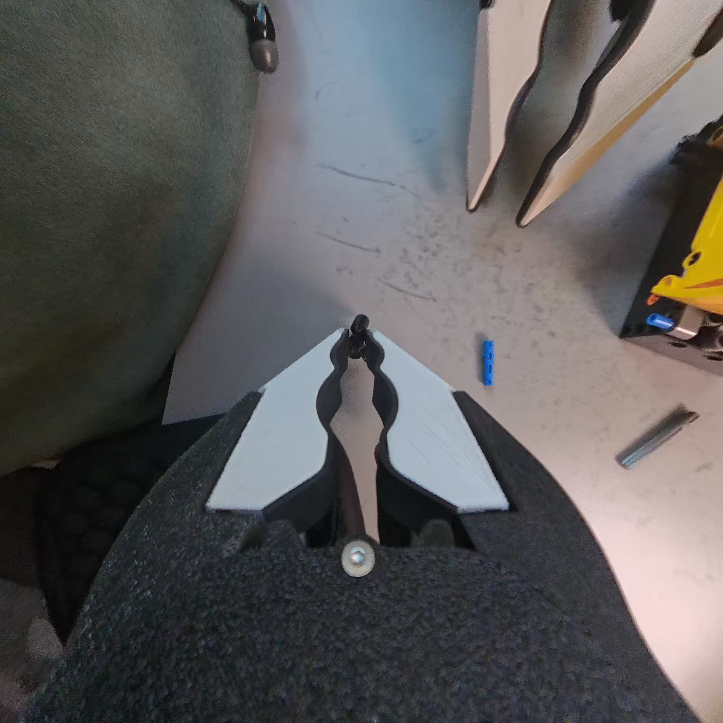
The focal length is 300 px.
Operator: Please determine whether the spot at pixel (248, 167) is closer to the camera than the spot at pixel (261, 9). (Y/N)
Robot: N
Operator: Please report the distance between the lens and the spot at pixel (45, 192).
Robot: It's about 0.098 m away.
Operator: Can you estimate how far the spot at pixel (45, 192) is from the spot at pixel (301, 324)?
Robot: It comes to 0.107 m.
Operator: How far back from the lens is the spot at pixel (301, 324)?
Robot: It's roughly 0.173 m from the lens.
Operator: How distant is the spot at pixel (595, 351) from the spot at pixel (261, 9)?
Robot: Close to 0.227 m.
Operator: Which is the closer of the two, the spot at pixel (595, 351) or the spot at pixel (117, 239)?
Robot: Closer: the spot at pixel (117, 239)
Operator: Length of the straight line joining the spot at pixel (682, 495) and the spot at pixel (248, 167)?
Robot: Estimated: 0.294 m.
